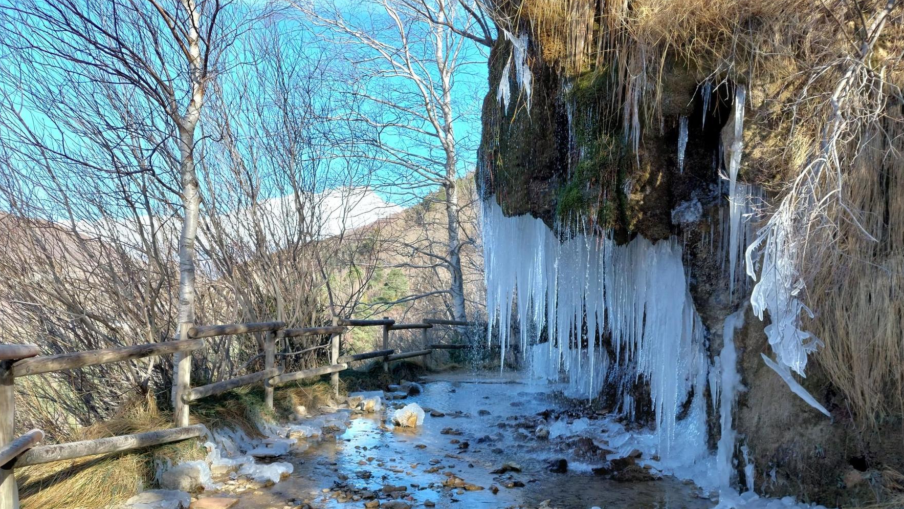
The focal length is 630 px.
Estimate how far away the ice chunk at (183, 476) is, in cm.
427.0
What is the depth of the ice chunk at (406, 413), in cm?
691.8
